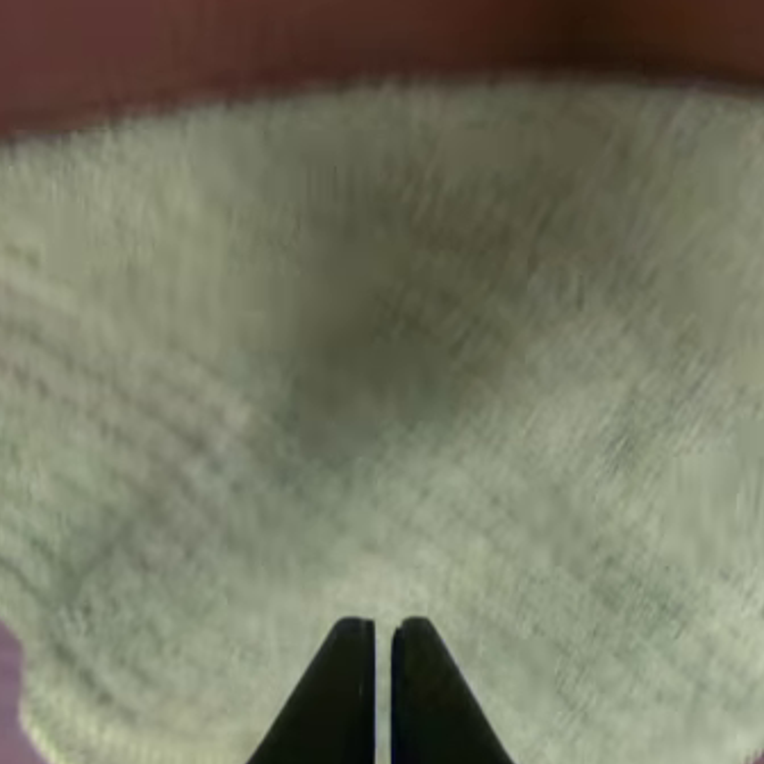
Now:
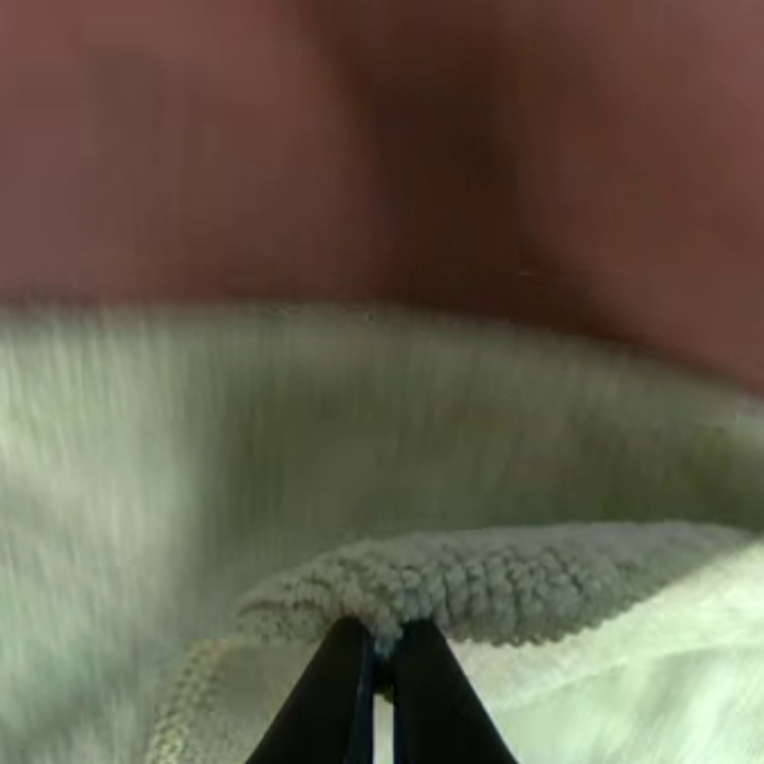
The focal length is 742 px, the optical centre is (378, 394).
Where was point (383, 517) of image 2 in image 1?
[414, 294]
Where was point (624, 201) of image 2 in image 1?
out of view
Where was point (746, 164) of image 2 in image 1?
out of view
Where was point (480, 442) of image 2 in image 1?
[522, 186]
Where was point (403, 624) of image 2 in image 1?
on the gripper
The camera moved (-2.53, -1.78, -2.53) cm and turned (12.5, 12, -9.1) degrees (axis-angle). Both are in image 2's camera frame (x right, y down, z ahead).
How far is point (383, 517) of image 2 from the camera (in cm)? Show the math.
In image 1: (414, 294)
Lens distortion: small
Corrected for the turn = (414, 294) rotated by (-12.5, -12, 9.1) degrees = (260, 451)
Shift in x = 260 - 383 = -123 px
Pixels from centre = 260 - 378 = -118 px
Depth = (focal length * move right - pixels from centre * move ahead) / shift = (742 * (-2.53) - (-118) * (-2.53)) / (-123) = (-1877.26 - 298.54) / (-123) = -2175.8 / (-123) = 17.7 cm
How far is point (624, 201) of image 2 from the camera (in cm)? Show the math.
In image 1: out of view, so can't triangulate
Depth by eye: about 20.6 cm
